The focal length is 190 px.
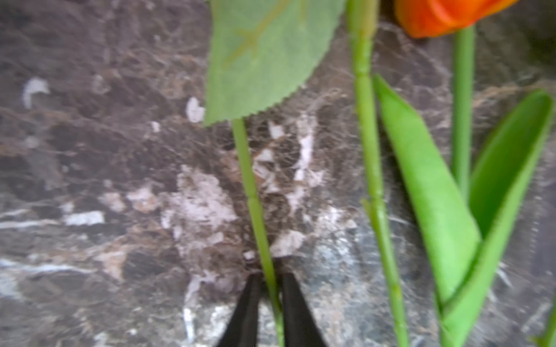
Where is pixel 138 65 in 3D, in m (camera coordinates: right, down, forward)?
(-0.048, -0.037, 0.071)

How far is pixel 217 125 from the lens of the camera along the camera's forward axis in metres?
0.08

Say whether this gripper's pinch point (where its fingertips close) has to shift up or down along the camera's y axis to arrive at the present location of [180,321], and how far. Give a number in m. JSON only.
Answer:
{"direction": "down", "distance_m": 0.017}

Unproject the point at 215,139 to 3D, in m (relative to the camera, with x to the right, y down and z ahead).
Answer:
(-0.022, -0.012, 0.077)

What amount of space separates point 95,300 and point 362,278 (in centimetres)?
12.6

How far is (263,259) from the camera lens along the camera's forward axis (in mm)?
87

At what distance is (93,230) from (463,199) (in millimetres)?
153

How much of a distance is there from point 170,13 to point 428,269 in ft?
0.48

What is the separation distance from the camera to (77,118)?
2.90 inches

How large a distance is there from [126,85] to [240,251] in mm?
76

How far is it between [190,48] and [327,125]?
5.7 cm

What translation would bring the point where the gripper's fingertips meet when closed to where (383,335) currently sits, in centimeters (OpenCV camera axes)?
(5.7, 2.8, 0.4)

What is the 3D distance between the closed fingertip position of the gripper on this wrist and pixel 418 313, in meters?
0.07

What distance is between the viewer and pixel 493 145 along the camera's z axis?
0.257 ft

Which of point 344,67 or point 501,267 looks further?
point 501,267

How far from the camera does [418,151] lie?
72 millimetres

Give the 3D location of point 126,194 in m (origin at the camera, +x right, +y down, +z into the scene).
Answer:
(-0.060, 0.008, 0.080)

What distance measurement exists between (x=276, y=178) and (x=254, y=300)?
0.04m

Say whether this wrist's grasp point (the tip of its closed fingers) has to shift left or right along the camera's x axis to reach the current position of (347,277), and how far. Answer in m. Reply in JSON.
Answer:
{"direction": "right", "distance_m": 0.035}

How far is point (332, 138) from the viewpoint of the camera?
7.8cm

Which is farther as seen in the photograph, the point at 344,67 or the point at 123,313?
the point at 123,313

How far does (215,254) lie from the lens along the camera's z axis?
0.09 metres

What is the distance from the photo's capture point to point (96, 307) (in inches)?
3.60

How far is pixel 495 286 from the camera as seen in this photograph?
0.10 m
